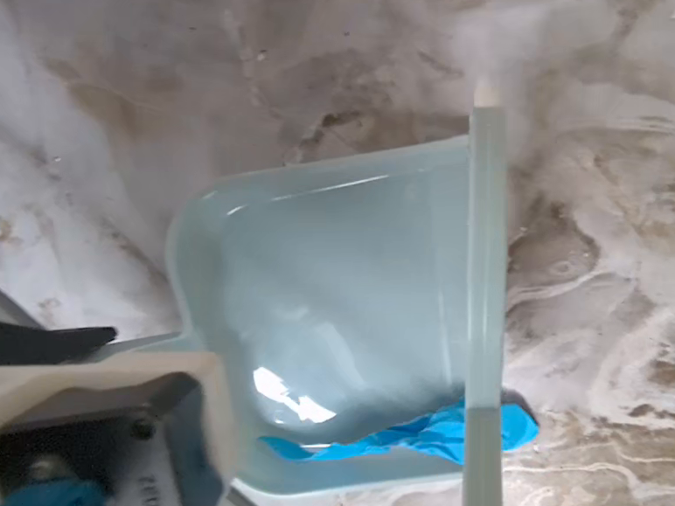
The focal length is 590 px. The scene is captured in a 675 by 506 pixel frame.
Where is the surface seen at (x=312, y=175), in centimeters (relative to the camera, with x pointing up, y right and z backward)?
(2.7, -0.7, -25.0)

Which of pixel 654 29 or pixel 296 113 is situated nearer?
pixel 654 29

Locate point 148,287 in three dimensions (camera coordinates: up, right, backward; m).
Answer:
(-0.017, -0.079, -0.289)

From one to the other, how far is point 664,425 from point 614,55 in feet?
0.451

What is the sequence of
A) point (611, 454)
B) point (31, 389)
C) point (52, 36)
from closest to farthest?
point (31, 389)
point (611, 454)
point (52, 36)

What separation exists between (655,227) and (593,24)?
0.072 meters

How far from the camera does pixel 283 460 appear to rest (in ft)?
0.867

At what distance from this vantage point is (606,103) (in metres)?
0.211

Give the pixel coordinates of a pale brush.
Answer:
(486, 343)

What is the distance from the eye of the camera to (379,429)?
0.849 feet

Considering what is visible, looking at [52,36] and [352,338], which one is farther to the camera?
[52,36]

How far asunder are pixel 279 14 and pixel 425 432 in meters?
0.164

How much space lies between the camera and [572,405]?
22.9cm

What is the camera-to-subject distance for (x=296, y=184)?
0.824ft

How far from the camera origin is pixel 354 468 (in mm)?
255

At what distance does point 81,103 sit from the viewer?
0.933ft

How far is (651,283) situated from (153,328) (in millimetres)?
218

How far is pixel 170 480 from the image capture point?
119 millimetres
